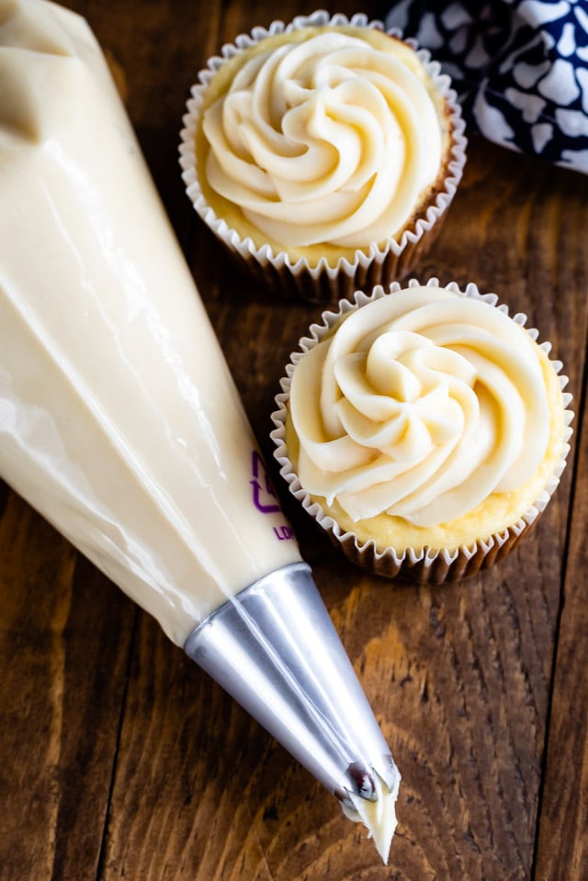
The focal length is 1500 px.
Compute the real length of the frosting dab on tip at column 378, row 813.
0.021 m.
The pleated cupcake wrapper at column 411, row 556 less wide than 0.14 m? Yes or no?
Yes.
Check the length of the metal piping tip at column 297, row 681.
0.056 m.
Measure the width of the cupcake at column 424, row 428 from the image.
0.066 m.
